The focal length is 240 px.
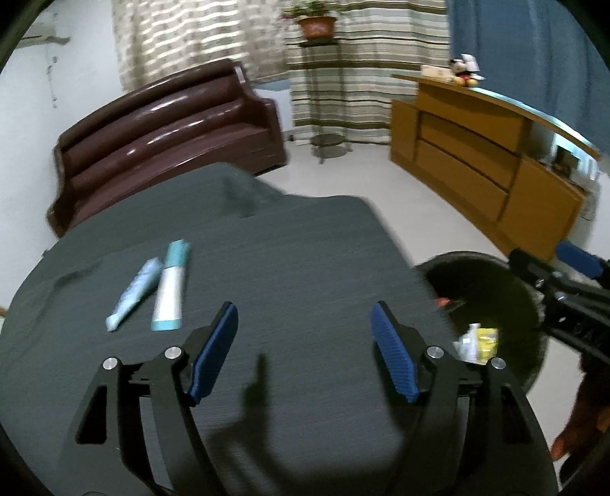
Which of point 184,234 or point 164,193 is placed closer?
point 184,234

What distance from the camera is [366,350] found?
13.0 cm

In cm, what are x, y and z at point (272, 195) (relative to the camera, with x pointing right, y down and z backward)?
(-5.5, -8.5, -38.2)

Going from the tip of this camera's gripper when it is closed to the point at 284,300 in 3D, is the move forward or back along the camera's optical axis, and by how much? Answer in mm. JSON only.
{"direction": "forward", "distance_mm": 35}

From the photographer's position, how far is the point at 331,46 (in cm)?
130.6

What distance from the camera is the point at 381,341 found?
0.097m

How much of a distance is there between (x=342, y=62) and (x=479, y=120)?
4.191 ft

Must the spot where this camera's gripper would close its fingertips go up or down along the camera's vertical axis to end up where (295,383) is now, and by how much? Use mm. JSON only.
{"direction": "down", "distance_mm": 46}

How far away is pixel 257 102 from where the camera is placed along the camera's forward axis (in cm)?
145.7

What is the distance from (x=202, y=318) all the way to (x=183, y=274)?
5.5cm

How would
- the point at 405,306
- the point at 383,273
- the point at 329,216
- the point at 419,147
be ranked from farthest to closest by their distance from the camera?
the point at 419,147 → the point at 329,216 → the point at 383,273 → the point at 405,306

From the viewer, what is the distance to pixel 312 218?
0.758 ft

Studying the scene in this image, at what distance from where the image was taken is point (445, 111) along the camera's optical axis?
86.6 centimetres

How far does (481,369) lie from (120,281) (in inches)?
11.87

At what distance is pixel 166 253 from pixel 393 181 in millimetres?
1439

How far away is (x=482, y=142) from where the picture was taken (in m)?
0.756

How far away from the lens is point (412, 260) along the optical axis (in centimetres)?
92.5

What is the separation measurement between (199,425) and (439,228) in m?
1.206

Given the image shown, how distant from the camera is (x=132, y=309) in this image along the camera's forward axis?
0.554 feet

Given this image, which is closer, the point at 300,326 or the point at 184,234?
the point at 300,326

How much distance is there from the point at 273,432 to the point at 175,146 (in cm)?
197.0

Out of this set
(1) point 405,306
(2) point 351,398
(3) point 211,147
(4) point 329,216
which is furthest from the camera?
(3) point 211,147

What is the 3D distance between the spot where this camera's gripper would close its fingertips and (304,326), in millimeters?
26

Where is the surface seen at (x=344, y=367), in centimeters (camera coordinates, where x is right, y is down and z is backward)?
(2.2, 7.2, -12.4)

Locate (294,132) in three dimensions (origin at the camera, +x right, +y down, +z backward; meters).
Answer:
(-0.110, -1.067, -2.030)

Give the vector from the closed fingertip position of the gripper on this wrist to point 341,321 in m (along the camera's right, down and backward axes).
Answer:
(0.023, 0.014, -0.017)

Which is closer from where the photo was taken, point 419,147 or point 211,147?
point 419,147
